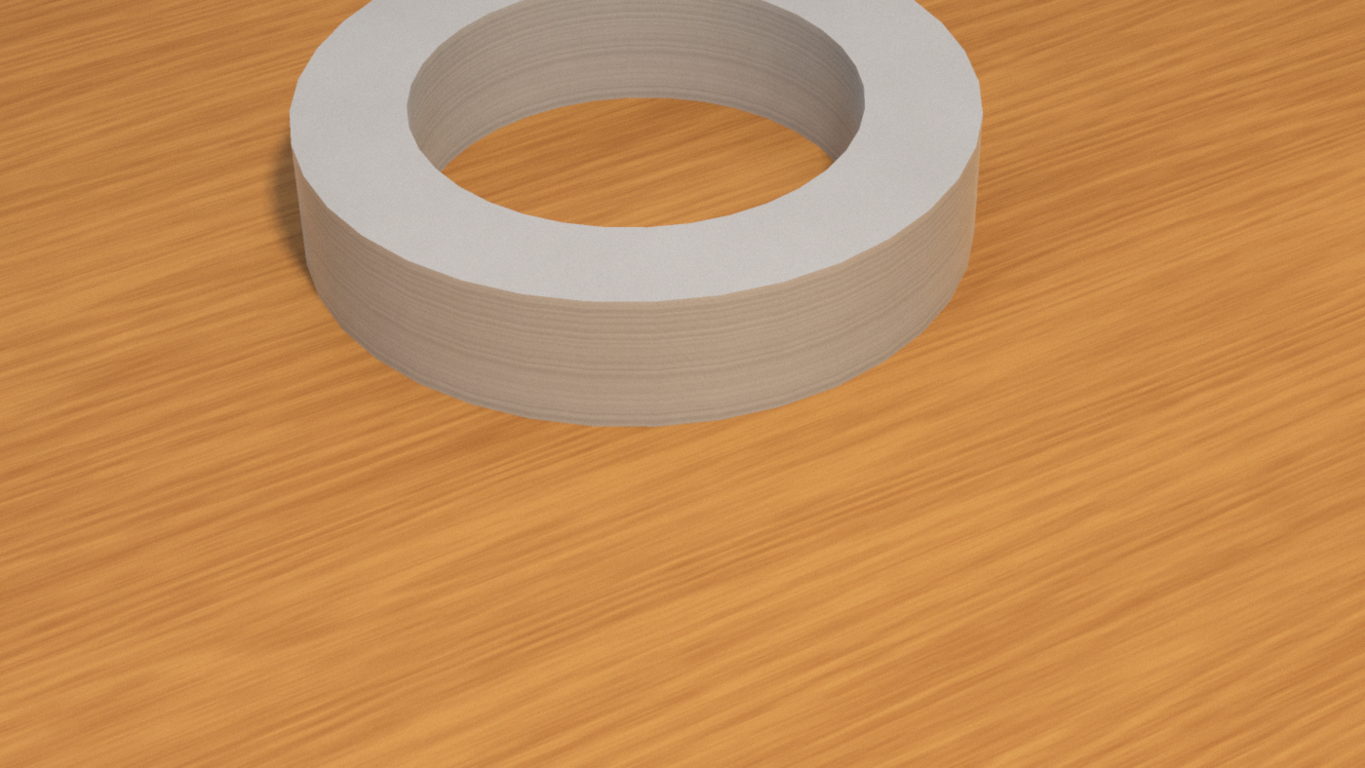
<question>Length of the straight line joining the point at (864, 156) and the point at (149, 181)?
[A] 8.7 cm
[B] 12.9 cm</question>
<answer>[B] 12.9 cm</answer>
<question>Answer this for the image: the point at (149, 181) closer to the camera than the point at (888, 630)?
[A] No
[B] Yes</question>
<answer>[A] No</answer>
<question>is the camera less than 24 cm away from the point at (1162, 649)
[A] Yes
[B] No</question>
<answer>[B] No</answer>
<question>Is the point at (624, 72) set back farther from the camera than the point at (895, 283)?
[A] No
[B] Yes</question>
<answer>[B] Yes</answer>
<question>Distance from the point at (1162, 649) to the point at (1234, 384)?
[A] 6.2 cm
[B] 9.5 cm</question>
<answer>[A] 6.2 cm</answer>
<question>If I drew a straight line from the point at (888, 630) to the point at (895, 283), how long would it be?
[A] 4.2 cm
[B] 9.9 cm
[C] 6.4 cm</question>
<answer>[C] 6.4 cm</answer>
